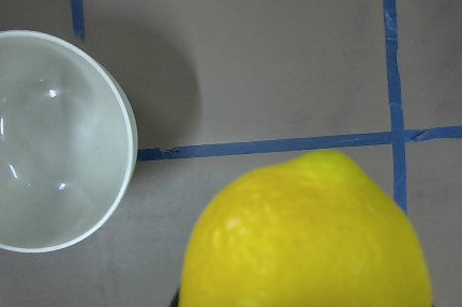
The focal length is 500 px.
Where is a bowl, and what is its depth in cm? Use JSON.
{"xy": [48, 114], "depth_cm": 40.6}
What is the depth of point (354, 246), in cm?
11.3
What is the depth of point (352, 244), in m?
0.113
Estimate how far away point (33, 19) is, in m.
0.396
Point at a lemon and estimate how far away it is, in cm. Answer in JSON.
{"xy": [306, 286], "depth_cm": 11.0}
